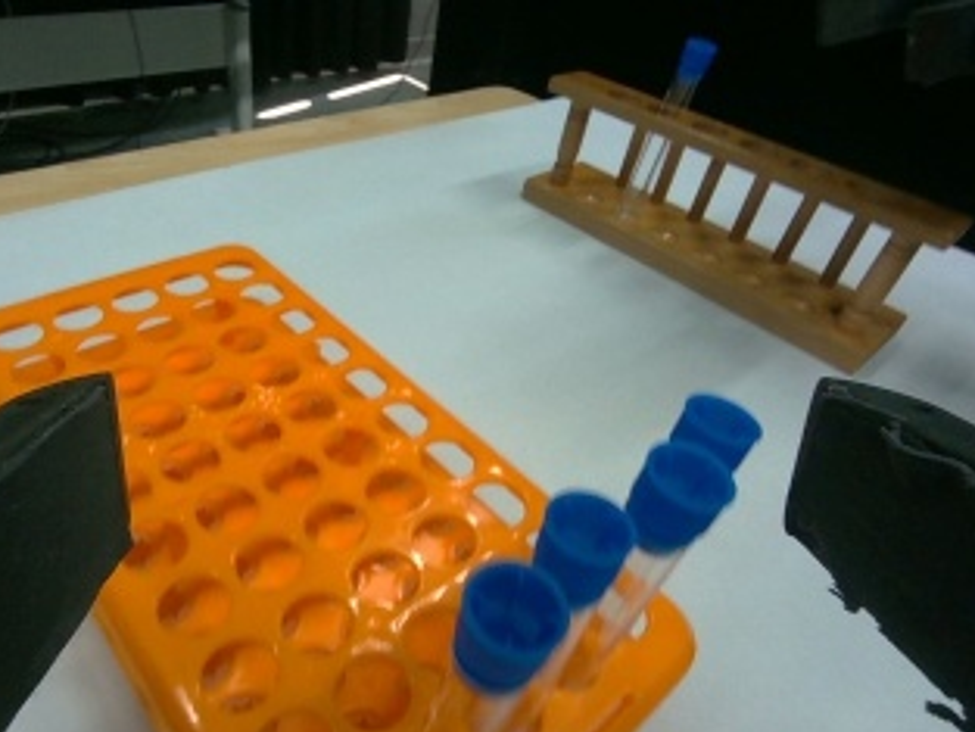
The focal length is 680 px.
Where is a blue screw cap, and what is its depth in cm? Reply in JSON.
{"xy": [683, 490], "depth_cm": 12.5}
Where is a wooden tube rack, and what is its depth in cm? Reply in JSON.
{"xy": [830, 319], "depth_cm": 37.9}
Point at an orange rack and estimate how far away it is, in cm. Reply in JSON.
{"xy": [325, 503], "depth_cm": 20.1}
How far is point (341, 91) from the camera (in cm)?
245.2
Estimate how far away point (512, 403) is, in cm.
31.9
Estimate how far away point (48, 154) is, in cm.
182.5
